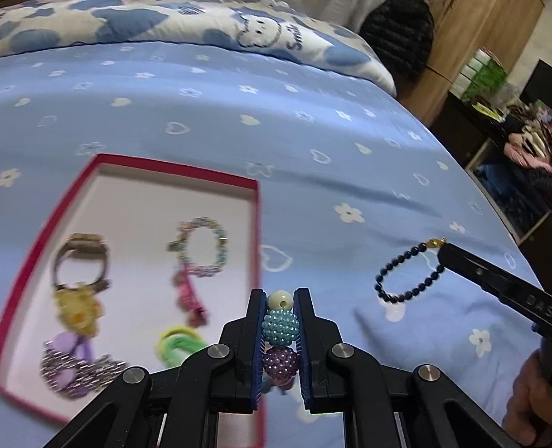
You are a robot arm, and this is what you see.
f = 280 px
Query: How far apart, point to point, are the surface at <222, 14> and the surface at <105, 108>?
Result: 0.683 m
Query: From the camera, how far is the surface at <156, 94>?
Result: 0.475 m
Query: What's the camera depth reading for the surface at <485, 112>?
Result: 1.337 m
Query: Determine the additional camera distance of the surface at <105, 108> over the surface at <191, 339>.
Result: 0.203 m
Query: Please determine how far apart the surface at <485, 112> and the surface at <156, 94> are.
Result: 1.887 m
Query: Which object, the surface at <220, 311> or the surface at <341, 403>, has more distance to the camera?
Result: the surface at <220, 311>
Query: What's the distance to the surface at <222, 14> from the camera position?
Result: 0.789 m
